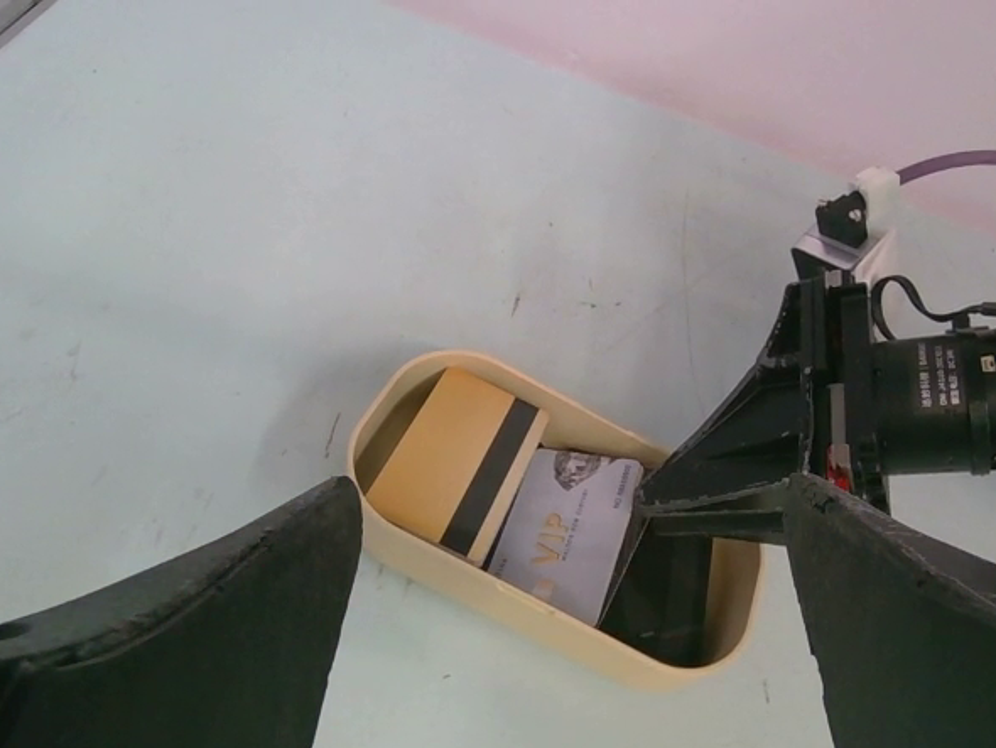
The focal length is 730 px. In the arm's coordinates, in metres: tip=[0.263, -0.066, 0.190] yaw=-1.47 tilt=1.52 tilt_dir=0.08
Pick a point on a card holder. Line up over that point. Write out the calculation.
Card holder: at (578, 431)
Spot straight below the gripper: (424, 713)
Gap right in the picture ≈ 0.054 m
Gap up in the picture ≈ 0.128 m
Picture right, in the arm's axes = (cos(yaw), sin(yaw)) = (cos(-1.47), sin(-1.47)) = (0.101, -0.995)
Picture up, in the arm's axes = (-sin(yaw), cos(yaw)) = (0.995, 0.101)
Move = gap right * picture right + gap up * picture up = 0.054 * (0.101, -0.995) + 0.128 * (0.995, 0.101) = (0.133, -0.041) m
Goal = tip + move = (0.263, -0.066) + (0.133, -0.041) = (0.396, -0.107) m
Length of the move = sqrt(0.133^2 + (-0.041)^2) = 0.139 m
Lined up before the move (within 0.02 m)? 0.139 >= 0.02, so no
